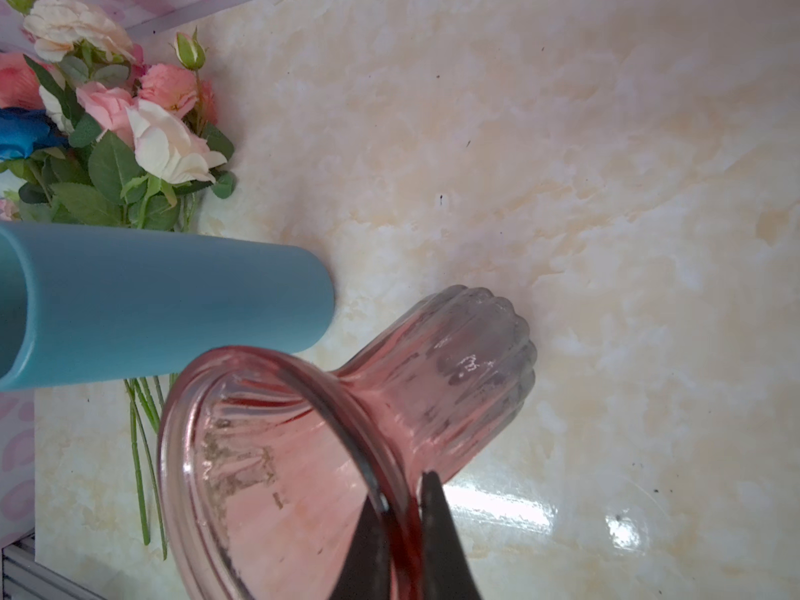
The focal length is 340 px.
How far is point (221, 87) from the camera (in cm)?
37.8
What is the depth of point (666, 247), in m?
0.238
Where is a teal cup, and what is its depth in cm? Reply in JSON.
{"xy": [75, 303], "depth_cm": 14.5}
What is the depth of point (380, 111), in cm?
31.2
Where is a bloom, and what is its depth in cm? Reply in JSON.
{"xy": [172, 153], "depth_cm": 30.7}
